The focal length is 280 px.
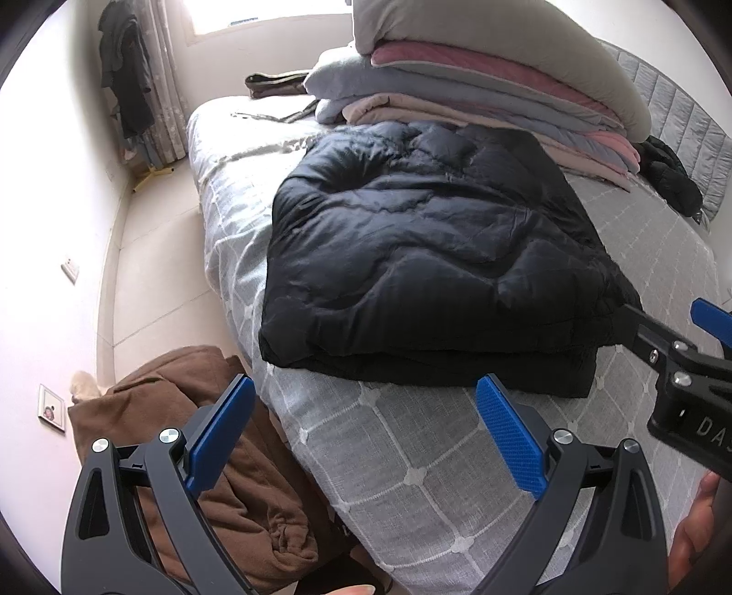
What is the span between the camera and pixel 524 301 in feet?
0.47

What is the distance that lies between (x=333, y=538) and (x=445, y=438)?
160 mm

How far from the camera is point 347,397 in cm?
20.5

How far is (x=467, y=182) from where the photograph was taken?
211 mm

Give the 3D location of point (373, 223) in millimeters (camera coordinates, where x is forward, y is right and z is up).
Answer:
(189, 7, 53)

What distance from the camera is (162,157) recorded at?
4.432 ft

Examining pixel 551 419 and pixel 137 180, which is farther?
pixel 137 180

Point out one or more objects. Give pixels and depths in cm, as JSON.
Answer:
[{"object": "brown garment", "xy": [242, 488], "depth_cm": 19.9}, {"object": "black puffer jacket", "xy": [426, 256], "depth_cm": 16.4}, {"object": "grey checked bed", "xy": [412, 462], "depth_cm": 17.4}]

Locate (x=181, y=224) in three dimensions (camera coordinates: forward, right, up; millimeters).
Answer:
(1056, -818, 341)

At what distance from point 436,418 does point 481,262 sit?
4.51 inches

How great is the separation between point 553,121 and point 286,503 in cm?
82.8

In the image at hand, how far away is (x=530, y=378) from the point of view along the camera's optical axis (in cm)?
17.7

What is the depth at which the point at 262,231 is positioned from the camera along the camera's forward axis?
29.6cm

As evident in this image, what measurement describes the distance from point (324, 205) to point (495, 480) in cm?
24.6

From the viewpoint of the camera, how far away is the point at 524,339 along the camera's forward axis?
0.15 metres

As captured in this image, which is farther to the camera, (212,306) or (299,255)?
(212,306)

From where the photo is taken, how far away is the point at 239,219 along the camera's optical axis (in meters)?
0.34

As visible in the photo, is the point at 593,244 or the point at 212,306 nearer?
the point at 593,244
